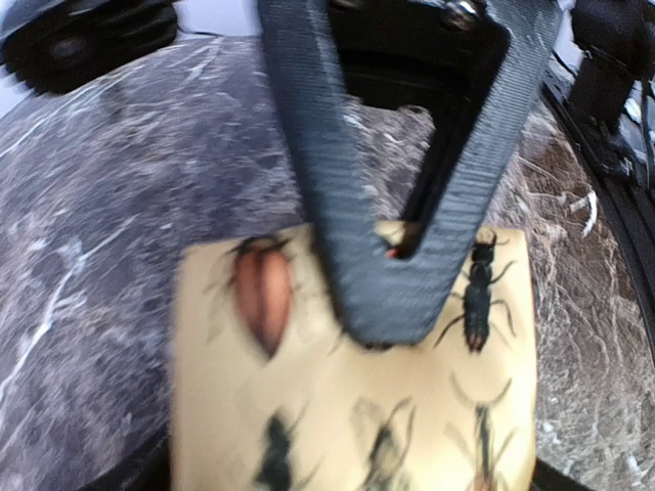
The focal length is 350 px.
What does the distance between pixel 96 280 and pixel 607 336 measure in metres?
0.28

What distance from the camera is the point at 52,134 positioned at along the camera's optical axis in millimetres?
280

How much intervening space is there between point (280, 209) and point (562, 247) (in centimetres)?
16.9

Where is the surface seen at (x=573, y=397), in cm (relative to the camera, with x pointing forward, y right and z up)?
(12.0, 11.5, -6.8)

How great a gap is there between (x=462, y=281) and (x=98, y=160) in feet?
0.92

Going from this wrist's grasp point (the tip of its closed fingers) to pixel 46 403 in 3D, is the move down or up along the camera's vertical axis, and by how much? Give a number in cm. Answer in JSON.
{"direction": "down", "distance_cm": 2.0}

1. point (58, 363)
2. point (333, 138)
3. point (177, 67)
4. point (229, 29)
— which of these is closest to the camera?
point (333, 138)

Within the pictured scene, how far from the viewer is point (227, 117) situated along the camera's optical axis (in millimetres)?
267

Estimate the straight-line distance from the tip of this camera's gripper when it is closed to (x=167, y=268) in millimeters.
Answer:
120

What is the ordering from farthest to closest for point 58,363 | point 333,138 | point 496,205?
point 496,205
point 58,363
point 333,138

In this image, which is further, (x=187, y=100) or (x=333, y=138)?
(x=187, y=100)

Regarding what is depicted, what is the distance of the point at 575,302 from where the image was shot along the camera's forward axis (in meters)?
0.15

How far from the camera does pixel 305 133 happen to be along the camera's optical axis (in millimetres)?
55

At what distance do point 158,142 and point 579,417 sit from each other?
31.8 cm

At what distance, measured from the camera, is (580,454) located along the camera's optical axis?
102mm

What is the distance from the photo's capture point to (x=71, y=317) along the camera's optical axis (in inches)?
5.90

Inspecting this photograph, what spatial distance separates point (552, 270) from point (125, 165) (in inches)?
11.47

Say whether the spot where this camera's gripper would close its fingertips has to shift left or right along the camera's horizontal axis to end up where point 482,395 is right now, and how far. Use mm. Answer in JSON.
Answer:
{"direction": "right", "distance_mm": 23}

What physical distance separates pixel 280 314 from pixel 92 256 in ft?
0.57

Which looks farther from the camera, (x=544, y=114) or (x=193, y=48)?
(x=193, y=48)

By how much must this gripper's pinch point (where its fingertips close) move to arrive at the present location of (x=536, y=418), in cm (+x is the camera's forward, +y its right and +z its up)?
(2.4, 9.0, -1.9)

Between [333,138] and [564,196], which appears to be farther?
[564,196]

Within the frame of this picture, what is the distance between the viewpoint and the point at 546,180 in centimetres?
21.4

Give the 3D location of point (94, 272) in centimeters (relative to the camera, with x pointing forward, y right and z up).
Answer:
(16.8, -12.5, -1.4)

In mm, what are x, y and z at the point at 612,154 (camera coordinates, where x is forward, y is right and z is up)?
(225, 257, 80)

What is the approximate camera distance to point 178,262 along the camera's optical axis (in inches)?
6.83

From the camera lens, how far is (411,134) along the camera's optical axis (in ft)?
0.80
